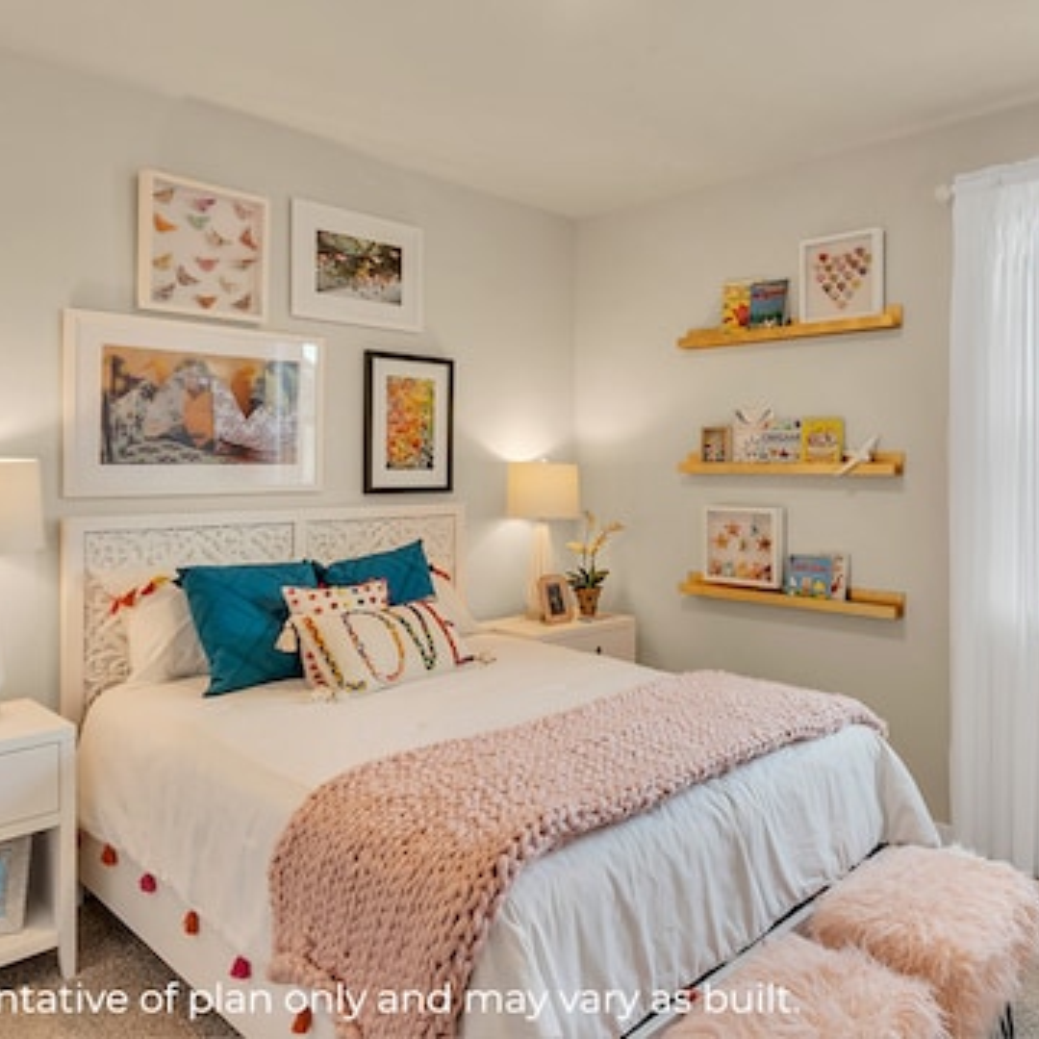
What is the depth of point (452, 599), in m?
3.432
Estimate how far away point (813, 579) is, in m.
3.514
